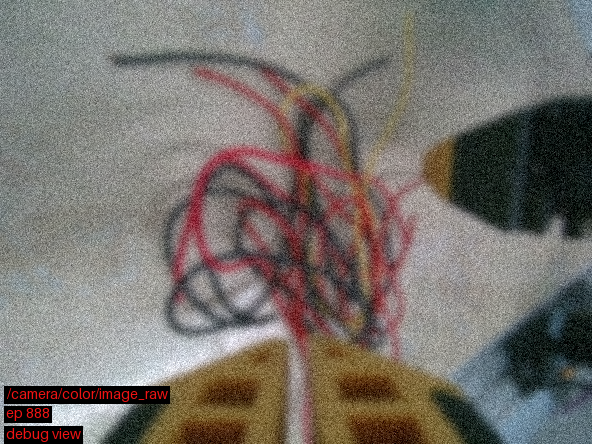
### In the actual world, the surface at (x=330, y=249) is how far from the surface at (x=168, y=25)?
0.169m

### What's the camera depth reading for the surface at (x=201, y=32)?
0.208m

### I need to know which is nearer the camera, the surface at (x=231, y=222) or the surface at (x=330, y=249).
the surface at (x=231, y=222)

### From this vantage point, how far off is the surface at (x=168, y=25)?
0.198m

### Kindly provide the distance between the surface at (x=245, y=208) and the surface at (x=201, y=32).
0.105m

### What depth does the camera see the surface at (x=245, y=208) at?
0.220m

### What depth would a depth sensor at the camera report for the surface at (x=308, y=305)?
0.241m

